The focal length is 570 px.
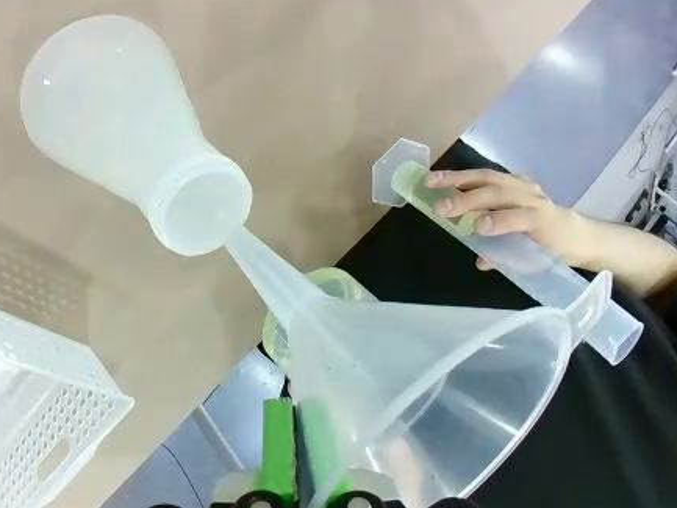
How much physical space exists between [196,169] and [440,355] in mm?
144

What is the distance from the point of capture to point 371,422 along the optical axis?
0.116 m

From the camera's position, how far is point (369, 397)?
0.122 metres

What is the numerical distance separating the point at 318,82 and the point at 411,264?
9.10 inches

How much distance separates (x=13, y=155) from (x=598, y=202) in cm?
415.5

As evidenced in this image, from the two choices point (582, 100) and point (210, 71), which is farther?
point (582, 100)

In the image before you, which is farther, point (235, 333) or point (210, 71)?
point (235, 333)

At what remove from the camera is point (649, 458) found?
433 millimetres

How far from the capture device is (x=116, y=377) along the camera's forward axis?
0.505 meters

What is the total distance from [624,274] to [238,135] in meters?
0.423

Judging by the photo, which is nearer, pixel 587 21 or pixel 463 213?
pixel 463 213

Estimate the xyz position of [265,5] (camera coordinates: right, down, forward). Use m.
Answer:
(-0.050, -0.182, 0.385)

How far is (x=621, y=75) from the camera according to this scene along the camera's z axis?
9.817 feet

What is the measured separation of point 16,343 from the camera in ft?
1.155

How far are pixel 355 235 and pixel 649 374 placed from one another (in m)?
0.338

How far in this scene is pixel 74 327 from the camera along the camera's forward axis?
439 mm

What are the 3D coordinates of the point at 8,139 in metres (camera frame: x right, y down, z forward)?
(-0.211, -0.078, 0.318)

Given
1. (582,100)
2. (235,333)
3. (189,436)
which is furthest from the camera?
(582,100)

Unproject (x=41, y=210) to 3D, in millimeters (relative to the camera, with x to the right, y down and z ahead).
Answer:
(-209, -34, 363)

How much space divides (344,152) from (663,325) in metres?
0.402

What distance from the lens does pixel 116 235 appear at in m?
0.418

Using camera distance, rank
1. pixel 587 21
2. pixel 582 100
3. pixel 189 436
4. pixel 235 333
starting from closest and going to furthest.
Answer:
1. pixel 235 333
2. pixel 189 436
3. pixel 587 21
4. pixel 582 100

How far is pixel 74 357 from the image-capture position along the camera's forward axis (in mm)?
412
